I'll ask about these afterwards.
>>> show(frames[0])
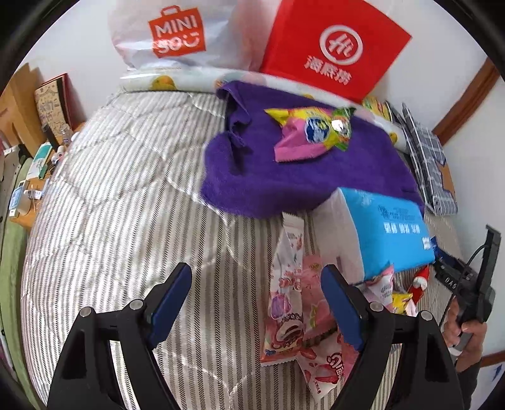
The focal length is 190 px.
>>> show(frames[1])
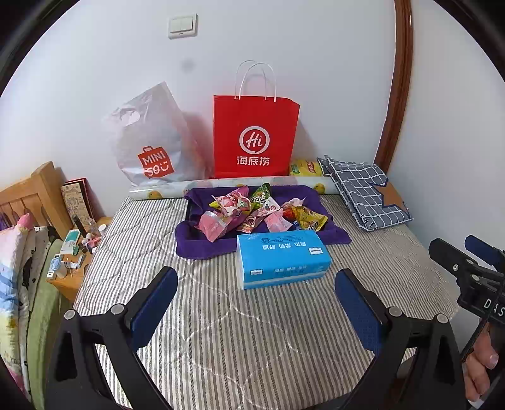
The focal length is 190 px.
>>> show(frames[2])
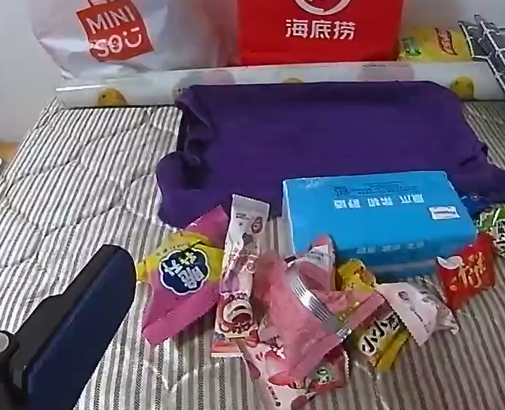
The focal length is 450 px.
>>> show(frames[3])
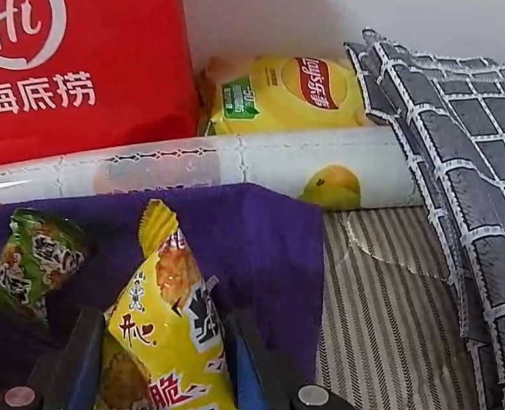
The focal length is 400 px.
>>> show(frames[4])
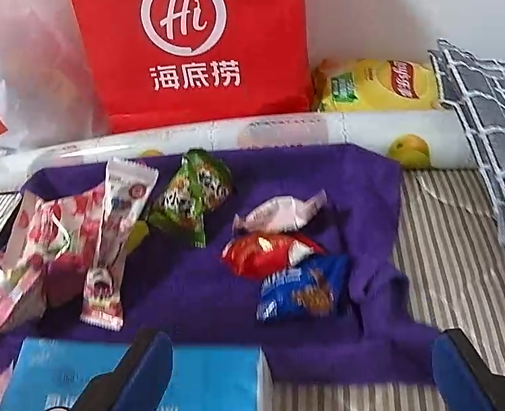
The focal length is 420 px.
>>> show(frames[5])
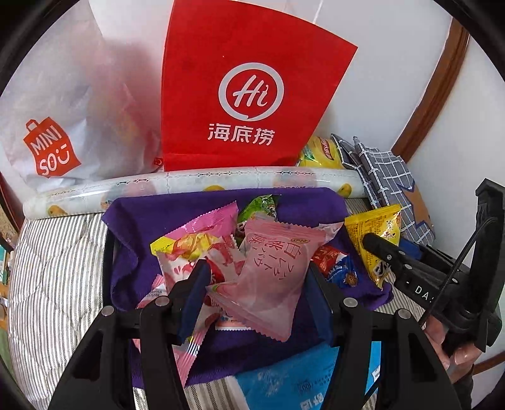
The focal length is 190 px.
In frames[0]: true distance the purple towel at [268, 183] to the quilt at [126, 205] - 14 cm
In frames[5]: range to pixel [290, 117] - 25 cm
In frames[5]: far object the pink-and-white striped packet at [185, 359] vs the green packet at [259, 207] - the green packet
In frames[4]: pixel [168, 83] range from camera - 41 cm
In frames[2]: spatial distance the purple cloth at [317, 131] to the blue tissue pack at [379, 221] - 22 cm
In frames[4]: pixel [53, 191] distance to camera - 41 cm
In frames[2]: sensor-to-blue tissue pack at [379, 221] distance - 35 cm
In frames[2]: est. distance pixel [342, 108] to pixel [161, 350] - 38 cm
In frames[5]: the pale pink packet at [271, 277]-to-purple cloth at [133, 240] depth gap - 10 cm
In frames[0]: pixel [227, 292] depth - 15 cm
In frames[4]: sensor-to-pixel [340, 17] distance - 44 cm
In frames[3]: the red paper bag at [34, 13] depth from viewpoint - 21 cm
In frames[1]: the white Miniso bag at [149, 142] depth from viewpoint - 42 cm
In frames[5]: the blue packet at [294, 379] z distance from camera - 11 cm
